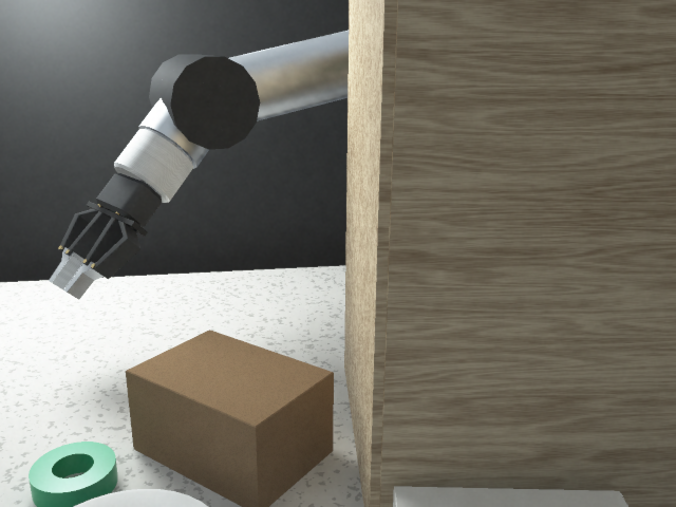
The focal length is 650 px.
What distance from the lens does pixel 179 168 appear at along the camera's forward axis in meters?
0.69

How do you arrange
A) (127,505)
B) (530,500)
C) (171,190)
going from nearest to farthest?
(530,500) → (127,505) → (171,190)

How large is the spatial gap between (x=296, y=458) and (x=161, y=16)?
0.71 m

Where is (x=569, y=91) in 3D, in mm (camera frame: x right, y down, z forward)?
(133, -93, 374)

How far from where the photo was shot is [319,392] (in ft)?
1.75

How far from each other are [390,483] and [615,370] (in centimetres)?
17.1

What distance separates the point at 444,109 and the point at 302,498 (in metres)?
0.32

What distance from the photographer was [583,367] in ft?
1.42

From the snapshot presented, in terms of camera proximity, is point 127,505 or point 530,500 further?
point 127,505

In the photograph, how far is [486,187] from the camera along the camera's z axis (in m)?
0.39

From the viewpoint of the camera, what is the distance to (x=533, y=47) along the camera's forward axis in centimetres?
36.5

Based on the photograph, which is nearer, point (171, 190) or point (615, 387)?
point (615, 387)

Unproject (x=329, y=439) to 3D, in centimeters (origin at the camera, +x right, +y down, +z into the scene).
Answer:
(-0.8, 16.2, 56.1)

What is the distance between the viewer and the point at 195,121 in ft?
2.25

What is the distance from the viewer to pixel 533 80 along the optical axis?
1.216 feet

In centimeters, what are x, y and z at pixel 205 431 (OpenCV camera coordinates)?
(-10.4, 13.9, 50.3)

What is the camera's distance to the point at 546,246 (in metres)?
0.40

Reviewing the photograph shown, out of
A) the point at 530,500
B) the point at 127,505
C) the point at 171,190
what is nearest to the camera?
the point at 530,500

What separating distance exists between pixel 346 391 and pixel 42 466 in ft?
0.96

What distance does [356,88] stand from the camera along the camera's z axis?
533 mm

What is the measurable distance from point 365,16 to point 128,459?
41.2 centimetres

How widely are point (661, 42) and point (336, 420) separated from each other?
41.7 cm
